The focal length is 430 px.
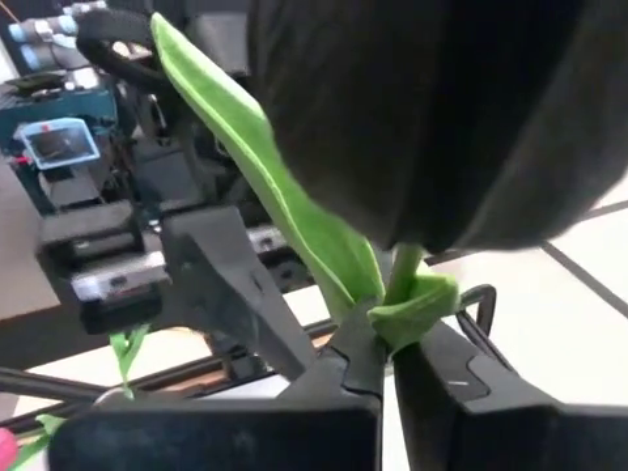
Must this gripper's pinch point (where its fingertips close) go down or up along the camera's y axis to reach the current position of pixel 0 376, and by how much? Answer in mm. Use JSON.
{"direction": "down", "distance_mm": 153}

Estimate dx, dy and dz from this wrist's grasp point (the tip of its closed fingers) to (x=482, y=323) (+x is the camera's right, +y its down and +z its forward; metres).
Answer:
(0.276, 0.136, 0.613)

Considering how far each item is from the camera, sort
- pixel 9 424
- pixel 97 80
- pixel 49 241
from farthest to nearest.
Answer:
pixel 97 80, pixel 9 424, pixel 49 241

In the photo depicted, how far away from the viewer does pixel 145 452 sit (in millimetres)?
37

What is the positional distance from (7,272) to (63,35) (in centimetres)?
135.9

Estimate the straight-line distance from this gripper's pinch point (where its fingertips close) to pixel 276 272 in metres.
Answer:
0.10

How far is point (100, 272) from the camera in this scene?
16.6cm

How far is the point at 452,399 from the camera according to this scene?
2.33 inches

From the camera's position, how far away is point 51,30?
216.3cm

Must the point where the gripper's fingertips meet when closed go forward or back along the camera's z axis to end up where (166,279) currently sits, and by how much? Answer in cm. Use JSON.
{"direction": "forward", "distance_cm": 7.2}

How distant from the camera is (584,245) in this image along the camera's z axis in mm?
2109

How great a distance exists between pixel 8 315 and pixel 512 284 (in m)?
2.49

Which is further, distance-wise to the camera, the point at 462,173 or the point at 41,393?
the point at 41,393

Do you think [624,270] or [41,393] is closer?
[41,393]

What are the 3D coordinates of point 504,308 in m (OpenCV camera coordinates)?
(0.858, 0.327, 1.829)

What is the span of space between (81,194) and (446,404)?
2.90m

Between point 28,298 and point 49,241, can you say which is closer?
point 49,241

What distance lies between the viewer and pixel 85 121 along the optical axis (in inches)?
91.90

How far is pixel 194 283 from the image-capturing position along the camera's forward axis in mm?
163

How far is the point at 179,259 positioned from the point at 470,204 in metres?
0.12

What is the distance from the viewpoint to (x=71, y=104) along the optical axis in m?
2.27

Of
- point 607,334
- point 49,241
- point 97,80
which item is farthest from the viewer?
point 97,80

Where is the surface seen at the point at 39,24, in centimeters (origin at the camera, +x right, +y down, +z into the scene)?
(-130.1, -100.9, 213.8)

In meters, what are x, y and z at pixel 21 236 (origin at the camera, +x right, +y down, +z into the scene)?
(-1.880, 0.005, 2.896)

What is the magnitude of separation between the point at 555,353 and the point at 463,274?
0.58 meters

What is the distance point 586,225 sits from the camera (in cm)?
223.9

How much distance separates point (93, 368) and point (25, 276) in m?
2.16
